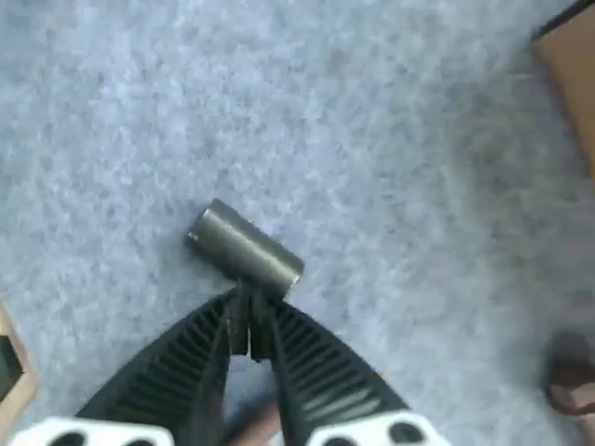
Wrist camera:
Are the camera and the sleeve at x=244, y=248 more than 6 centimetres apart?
yes
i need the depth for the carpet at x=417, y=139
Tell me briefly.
Approximately 14.0 centimetres.
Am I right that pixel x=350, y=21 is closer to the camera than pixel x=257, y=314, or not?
no
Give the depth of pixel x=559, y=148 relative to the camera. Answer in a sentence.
It's 14.4 centimetres away.
